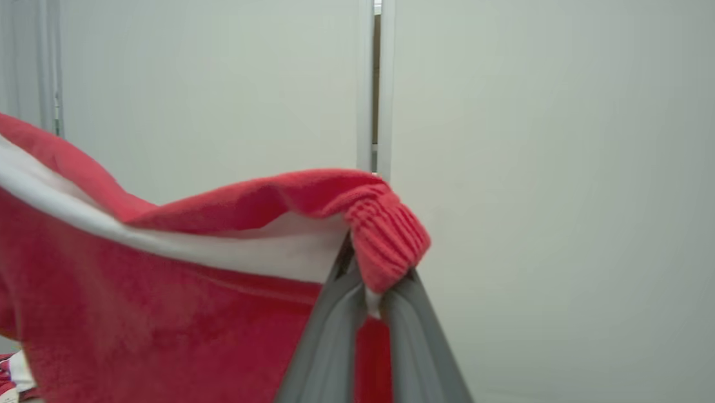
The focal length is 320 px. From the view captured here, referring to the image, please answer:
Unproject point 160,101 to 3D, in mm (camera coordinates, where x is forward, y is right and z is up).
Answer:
(882, -547, 279)

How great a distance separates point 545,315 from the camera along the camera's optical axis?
26.59 inches

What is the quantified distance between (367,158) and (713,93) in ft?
2.313

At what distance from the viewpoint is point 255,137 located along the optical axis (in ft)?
2.696

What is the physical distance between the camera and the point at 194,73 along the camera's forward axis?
33.42 inches

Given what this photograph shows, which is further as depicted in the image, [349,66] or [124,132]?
[124,132]

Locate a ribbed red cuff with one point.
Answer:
(387,241)

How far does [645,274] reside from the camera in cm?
62.4

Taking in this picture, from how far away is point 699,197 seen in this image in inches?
23.36

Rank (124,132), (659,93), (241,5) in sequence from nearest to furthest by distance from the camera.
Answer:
(659,93), (241,5), (124,132)

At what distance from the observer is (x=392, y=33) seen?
28.27 inches

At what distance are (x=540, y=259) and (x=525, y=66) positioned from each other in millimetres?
409

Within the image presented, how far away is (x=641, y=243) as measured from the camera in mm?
622

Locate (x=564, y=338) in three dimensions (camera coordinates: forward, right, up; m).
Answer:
(0.669, 0.449, -0.296)

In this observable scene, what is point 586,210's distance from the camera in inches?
25.33

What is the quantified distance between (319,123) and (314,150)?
0.213 ft

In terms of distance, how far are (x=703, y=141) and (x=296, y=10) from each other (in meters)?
0.913

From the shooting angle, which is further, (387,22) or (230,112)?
(230,112)

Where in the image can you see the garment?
(175, 336)
